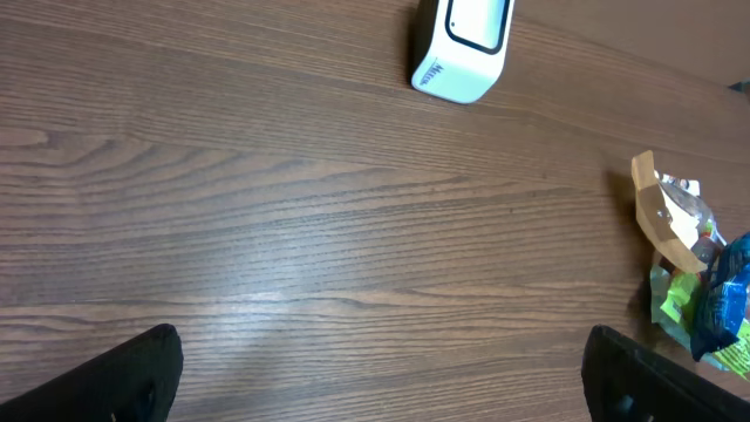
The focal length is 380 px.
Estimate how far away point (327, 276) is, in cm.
32.8
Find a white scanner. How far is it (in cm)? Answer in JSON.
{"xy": [462, 27], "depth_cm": 37.6}
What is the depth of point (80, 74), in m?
0.287
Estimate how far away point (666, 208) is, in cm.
46.7
